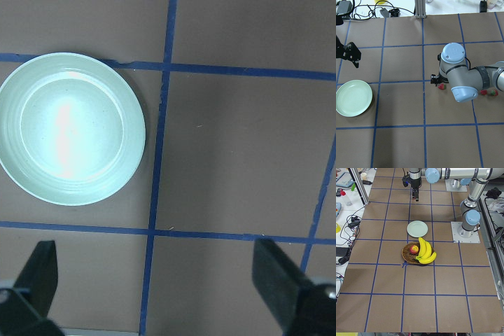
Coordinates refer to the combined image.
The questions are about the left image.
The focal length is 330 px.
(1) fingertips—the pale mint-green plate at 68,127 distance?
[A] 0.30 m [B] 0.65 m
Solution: A
